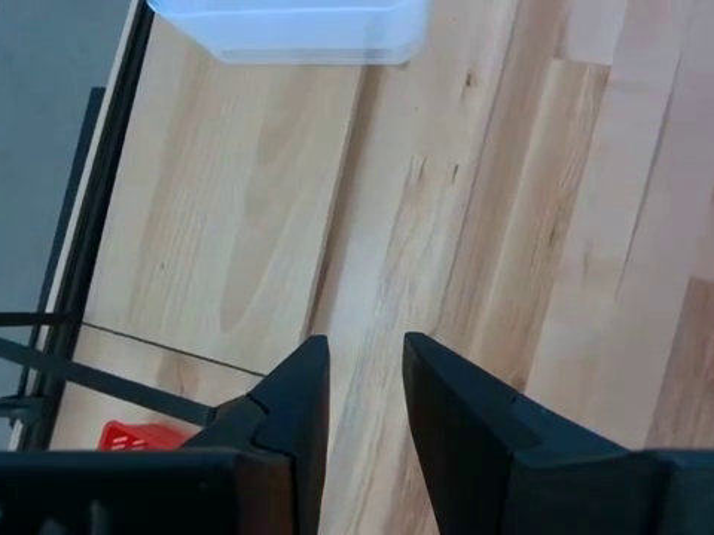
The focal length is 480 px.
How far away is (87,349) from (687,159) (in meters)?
0.534

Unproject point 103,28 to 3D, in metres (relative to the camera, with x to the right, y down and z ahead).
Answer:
(-0.810, -0.763, 1.473)

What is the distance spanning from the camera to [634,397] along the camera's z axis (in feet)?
1.203

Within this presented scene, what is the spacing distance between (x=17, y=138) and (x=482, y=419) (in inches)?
74.46

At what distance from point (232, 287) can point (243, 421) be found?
1.064 ft

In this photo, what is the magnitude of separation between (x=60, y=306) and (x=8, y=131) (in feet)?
4.850

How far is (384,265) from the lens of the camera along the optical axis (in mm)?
406

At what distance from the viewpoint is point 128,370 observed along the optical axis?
438mm

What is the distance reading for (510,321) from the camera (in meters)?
0.386

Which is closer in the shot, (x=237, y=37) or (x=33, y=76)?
(x=237, y=37)

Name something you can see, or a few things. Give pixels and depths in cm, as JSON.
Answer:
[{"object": "shelf", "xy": [64, 338], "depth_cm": 44.0}]

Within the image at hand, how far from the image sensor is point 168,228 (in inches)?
15.41

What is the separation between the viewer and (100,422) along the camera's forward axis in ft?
1.437

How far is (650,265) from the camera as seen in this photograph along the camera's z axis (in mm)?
372

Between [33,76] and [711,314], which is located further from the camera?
[33,76]

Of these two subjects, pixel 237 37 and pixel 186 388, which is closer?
pixel 237 37

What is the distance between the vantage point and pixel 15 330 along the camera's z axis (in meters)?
0.406

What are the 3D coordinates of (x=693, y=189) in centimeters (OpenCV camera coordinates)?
(24.6, -5.7, 37.1)
